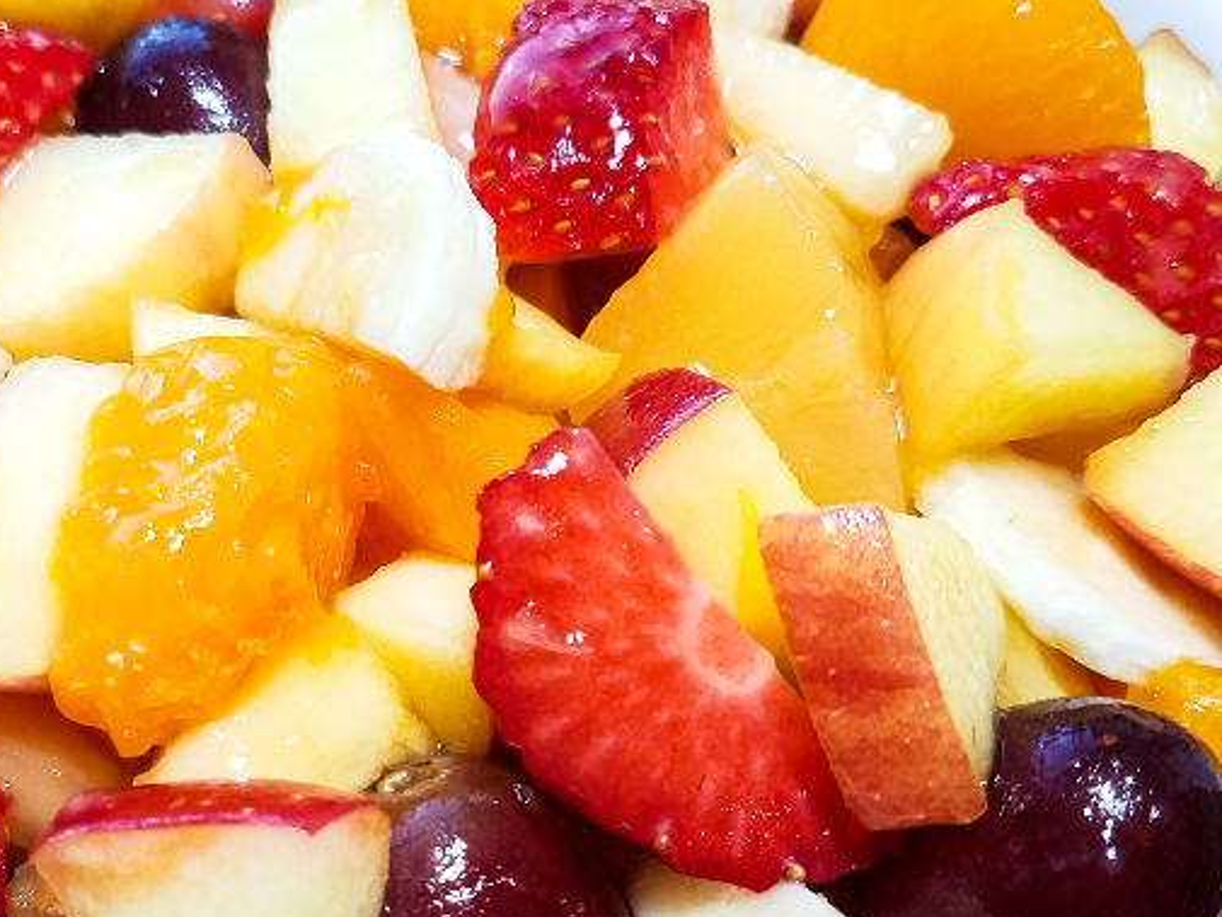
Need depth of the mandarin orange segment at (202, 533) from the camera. 0.146 meters
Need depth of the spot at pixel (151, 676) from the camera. 0.146 meters
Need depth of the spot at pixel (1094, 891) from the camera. 0.143 meters
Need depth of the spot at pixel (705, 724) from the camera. 0.146 meters
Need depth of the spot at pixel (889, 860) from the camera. 0.148 meters
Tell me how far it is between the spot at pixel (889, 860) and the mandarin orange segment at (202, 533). 0.043 meters
